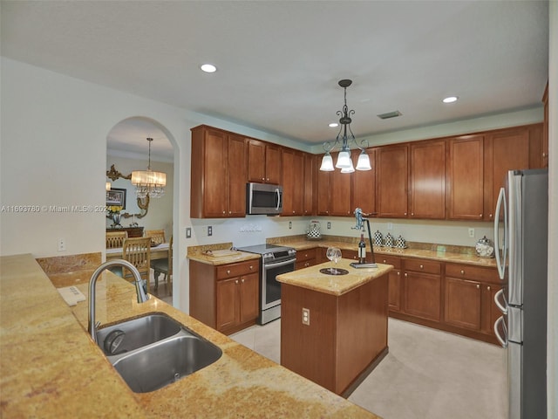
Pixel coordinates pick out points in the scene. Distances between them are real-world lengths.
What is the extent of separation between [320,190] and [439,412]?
357cm

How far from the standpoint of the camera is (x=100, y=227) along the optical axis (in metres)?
2.86

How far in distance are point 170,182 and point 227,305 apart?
5003 millimetres

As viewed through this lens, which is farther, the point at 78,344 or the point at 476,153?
the point at 476,153

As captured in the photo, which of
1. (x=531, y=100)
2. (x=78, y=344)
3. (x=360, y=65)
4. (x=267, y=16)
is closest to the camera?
(x=78, y=344)

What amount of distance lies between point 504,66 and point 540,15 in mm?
695

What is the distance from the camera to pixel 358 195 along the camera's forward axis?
459cm

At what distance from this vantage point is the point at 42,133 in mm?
2506

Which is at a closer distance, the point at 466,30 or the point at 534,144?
the point at 466,30

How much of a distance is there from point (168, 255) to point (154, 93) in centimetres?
273

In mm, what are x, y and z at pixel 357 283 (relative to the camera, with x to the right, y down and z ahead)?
(625, 584, 2211)

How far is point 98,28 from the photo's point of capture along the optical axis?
1933 millimetres

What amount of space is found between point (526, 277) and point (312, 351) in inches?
61.9

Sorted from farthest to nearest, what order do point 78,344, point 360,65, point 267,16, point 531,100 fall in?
point 531,100, point 360,65, point 267,16, point 78,344

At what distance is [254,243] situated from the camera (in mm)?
4434

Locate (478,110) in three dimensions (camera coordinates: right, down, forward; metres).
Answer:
(2.44, -1.21, 3.41)

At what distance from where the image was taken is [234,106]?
3.42 meters

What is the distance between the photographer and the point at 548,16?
1720mm

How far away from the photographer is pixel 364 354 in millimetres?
2535

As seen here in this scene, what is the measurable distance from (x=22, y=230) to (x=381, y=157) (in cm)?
438

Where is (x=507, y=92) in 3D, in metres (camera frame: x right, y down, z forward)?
(2.37, -1.21, 2.88)

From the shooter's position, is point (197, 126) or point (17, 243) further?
point (197, 126)

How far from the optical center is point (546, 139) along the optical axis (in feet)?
8.37
